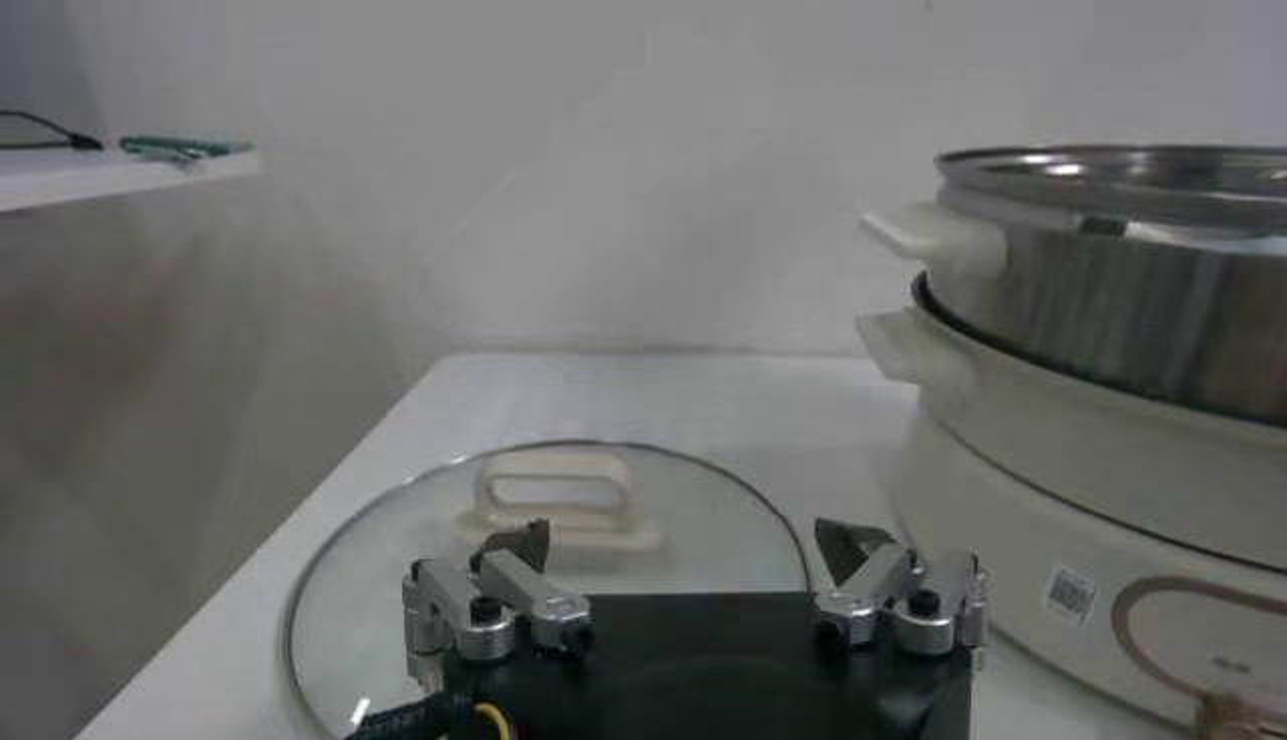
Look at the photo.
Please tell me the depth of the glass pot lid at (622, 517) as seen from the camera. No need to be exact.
Maybe 36cm.

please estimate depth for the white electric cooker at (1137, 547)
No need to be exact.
About 26cm from the camera.

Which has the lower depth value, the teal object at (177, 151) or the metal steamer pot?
The metal steamer pot is nearer.

